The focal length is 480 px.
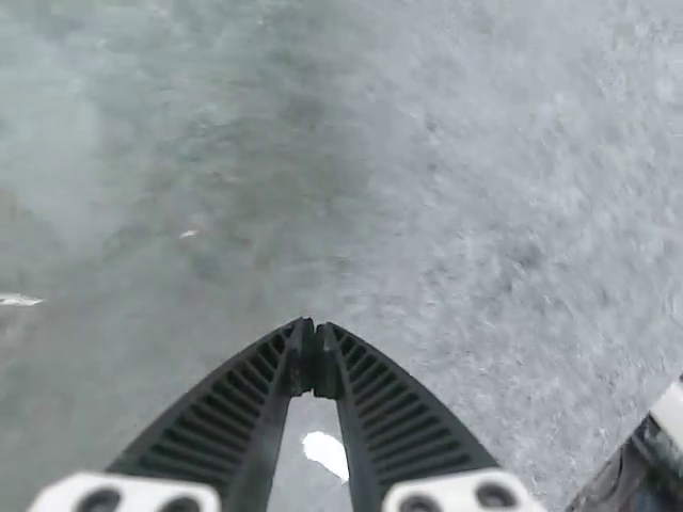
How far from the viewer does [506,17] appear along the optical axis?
25.2 cm

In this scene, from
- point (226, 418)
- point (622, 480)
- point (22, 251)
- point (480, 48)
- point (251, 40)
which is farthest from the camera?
point (622, 480)

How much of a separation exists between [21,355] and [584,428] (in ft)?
0.838

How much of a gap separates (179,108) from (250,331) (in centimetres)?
10.2

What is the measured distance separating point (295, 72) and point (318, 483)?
18.6cm

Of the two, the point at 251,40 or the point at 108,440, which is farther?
the point at 251,40

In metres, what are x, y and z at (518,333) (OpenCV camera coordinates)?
(0.082, 0.038, 0.237)

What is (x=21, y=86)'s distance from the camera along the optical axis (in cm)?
19.8

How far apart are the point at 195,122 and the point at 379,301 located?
0.115m

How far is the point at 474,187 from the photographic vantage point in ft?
0.785

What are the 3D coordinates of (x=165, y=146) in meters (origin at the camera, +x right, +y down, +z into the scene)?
(-0.080, -0.047, 0.208)

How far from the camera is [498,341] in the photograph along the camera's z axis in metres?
0.235

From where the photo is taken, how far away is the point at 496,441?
0.230 metres

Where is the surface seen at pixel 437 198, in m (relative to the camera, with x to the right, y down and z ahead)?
(0.041, -0.028, 0.234)

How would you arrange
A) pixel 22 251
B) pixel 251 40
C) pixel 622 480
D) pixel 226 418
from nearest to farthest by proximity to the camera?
1. pixel 226 418
2. pixel 22 251
3. pixel 251 40
4. pixel 622 480

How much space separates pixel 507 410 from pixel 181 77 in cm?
21.5

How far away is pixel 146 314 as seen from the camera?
201 mm

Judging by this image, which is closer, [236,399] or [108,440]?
[236,399]

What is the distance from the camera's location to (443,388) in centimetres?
22.6

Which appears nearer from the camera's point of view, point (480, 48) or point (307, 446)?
point (307, 446)

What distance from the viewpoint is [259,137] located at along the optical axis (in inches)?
8.57

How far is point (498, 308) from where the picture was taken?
0.775ft

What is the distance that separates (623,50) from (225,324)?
25.7 centimetres
